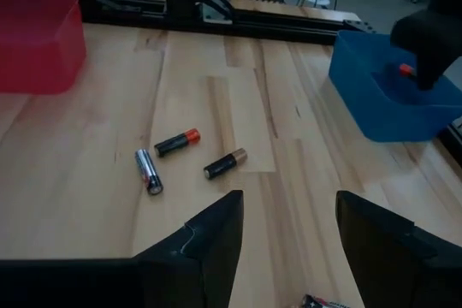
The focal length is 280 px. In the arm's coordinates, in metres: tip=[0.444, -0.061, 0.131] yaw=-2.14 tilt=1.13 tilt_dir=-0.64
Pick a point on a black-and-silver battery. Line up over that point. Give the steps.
Black-and-silver battery: at (151, 178)
Going straight down, the gripper lands at: (248, 306)
Error right in the picture ≈ -0.097 m
Error up in the picture ≈ 0.098 m
Picture right, in the arm's axes = (cos(yaw), sin(yaw)) = (cos(-2.14), sin(-2.14)) = (-0.539, -0.842)
Picture up, in the arm's axes = (-sin(yaw), cos(yaw)) = (0.842, -0.539)
Move = error right × picture right + error up × picture up = -0.097 × (-0.539, -0.842) + 0.098 × (0.842, -0.539) = (0.135, 0.029) m
Goal = tip + move = (0.444, -0.061) + (0.135, 0.029) = (0.579, -0.032) m
Length of the move = √(0.135² + 0.029²) = 0.138 m
Lined up to begin with (within 0.02 m)? 0.138 ≥ 0.02, so no
